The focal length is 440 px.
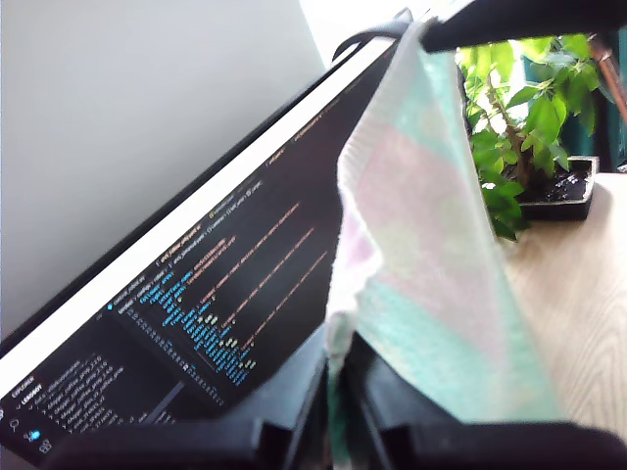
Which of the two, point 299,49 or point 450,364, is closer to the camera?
point 450,364

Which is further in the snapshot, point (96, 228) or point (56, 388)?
point (96, 228)

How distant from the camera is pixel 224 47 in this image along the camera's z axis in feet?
1.59

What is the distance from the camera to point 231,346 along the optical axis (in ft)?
1.28

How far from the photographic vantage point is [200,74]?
1.526 feet

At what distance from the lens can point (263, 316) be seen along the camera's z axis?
0.41m

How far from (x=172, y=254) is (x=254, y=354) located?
0.422 ft

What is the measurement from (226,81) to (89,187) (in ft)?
0.63

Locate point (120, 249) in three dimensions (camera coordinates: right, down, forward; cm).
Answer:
(-14.3, 0.6, 31.7)

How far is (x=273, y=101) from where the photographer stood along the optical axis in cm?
54.0

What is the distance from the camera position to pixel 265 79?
52.8 cm

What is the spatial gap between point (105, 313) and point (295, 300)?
0.17m

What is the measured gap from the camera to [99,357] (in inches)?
12.39

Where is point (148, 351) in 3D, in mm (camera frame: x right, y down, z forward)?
(-130, 84, 338)

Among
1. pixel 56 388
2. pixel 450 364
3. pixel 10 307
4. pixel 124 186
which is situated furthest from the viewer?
pixel 124 186

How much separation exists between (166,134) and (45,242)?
0.488 feet

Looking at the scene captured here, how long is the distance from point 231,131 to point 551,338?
19.34 inches

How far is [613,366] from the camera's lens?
0.54 meters

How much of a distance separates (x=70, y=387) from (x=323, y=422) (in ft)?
0.88

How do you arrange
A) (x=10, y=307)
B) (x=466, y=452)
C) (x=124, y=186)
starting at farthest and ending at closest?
(x=124, y=186) → (x=10, y=307) → (x=466, y=452)

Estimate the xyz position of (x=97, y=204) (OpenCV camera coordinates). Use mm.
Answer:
(-197, -32, 395)

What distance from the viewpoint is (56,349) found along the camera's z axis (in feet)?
0.97
